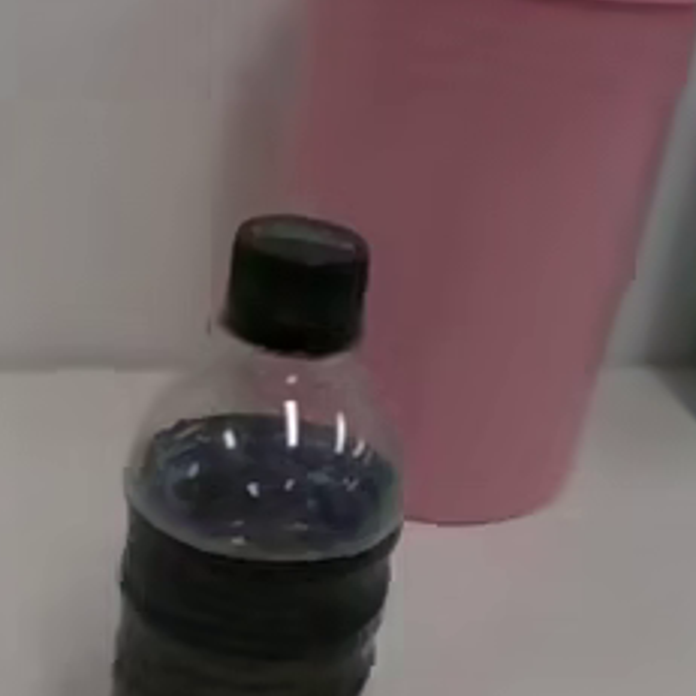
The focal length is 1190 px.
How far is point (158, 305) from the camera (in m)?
0.587
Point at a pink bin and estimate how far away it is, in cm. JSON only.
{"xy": [498, 146], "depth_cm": 42.6}
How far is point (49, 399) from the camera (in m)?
0.564
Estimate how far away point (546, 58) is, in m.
0.408
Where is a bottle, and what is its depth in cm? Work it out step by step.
Location: (263, 516)
Edge pixels: (125, 551), (387, 569)
Size in the image = sqrt((387 - 125)^2 + (569 - 551)^2) = 263 px
Real size: about 6.3 cm
Depth = focal length * real size / size in the image = 1190 * 6.3 / 263 = 28.5 cm
